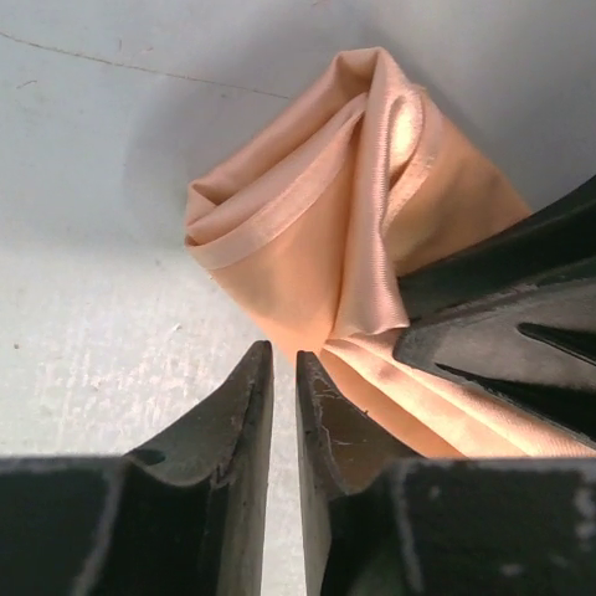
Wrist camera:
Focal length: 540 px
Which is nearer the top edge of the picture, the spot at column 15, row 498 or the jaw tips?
the jaw tips
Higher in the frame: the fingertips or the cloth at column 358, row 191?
the cloth at column 358, row 191
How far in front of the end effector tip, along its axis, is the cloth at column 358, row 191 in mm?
37mm
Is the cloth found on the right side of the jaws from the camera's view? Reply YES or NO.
YES
